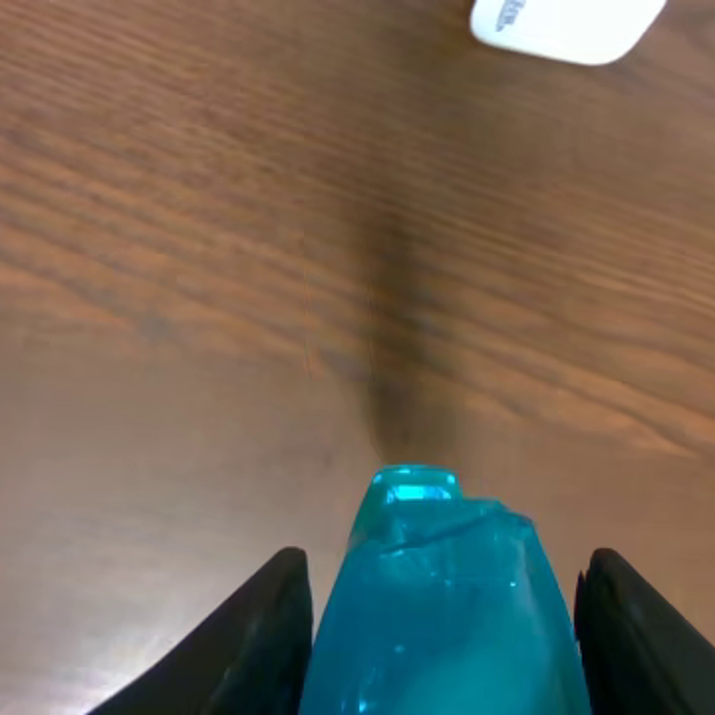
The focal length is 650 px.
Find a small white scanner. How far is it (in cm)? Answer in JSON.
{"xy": [574, 30], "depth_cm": 31.8}
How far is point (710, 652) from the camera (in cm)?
6.5
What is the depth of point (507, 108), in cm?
33.1
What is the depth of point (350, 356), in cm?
30.0
